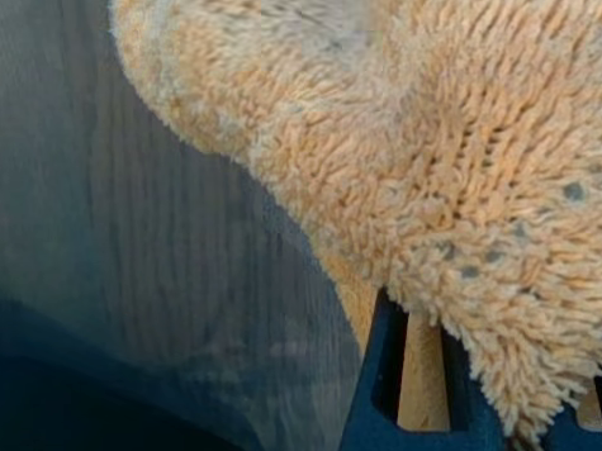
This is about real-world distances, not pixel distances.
I'd like to know the distance between the point at x=162, y=245 and the point at x=103, y=147. about 6.9 centimetres
I'd like to know the distance between the point at x=39, y=436 and the point at x=171, y=62. about 34.2 centimetres
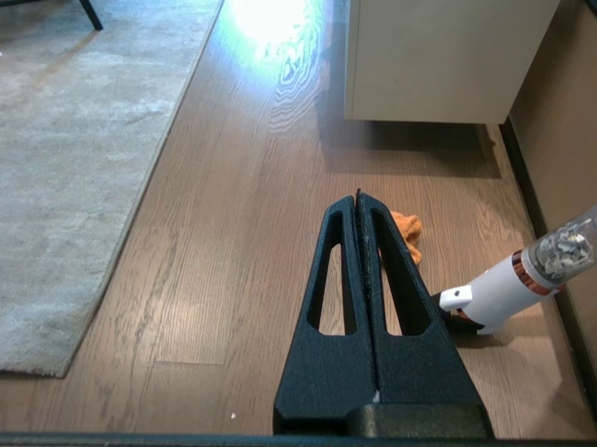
I'd like to know the distance between the point at x=164, y=164 and the point at x=535, y=66. about 93.4 centimetres
I'd like to know the distance between the point at x=18, y=118 and the point at x=43, y=329. about 70.6 centimetres
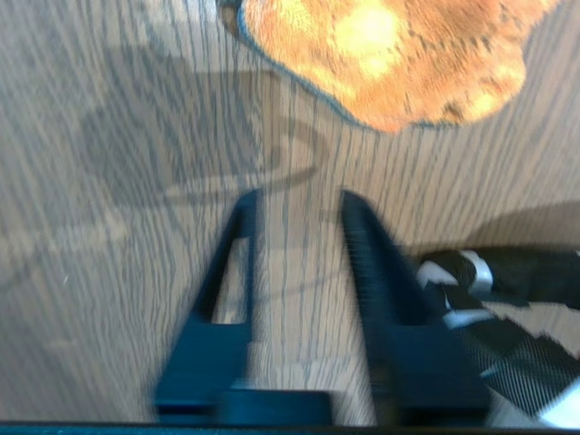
I'd like to know the distance between the point at x=253, y=139 and the cloth at pixel x=384, y=60. about 8.0 centimetres
I'd like to know the distance between the black-and-white striped shoe at pixel x=492, y=283 and the point at x=432, y=139. about 10.3 centimetres
